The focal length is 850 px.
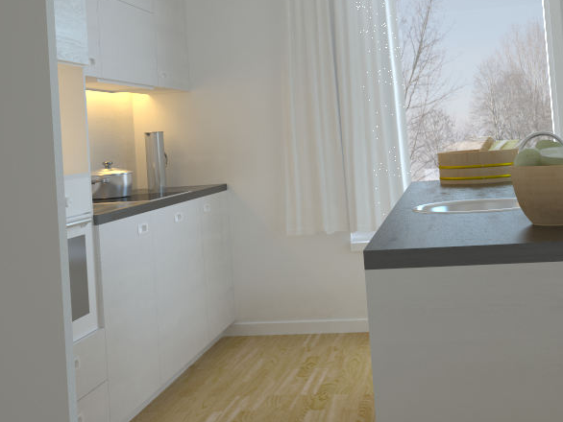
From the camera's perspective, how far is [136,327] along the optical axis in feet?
12.5

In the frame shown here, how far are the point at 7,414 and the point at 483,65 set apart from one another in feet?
14.8

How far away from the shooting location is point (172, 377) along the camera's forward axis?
4509mm

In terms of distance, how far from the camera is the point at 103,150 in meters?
4.97

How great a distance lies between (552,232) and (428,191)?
155 centimetres

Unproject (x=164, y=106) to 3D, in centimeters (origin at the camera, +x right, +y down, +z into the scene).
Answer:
(-75, -67, 541)

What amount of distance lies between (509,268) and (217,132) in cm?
377

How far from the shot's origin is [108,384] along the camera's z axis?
3481 mm

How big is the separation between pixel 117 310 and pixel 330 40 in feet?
7.50

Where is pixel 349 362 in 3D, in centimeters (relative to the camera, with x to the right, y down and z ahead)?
(36, 79, 463)

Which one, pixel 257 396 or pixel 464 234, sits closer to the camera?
pixel 464 234

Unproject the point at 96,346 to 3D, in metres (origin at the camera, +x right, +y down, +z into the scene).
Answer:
(-0.71, 0.52, 3.38)

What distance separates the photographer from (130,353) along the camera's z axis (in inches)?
146

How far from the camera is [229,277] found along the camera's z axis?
534 centimetres

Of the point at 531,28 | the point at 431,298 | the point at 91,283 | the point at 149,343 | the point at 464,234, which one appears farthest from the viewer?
the point at 531,28

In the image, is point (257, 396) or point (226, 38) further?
point (226, 38)

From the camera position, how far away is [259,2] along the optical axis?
17.2 feet

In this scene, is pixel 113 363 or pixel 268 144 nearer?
pixel 113 363

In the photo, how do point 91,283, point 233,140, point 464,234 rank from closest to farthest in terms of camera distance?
1. point 464,234
2. point 91,283
3. point 233,140

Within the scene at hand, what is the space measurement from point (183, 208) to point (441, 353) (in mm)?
2855

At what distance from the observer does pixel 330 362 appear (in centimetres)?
466

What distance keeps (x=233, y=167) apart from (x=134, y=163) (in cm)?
65

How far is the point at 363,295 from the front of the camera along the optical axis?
528 centimetres
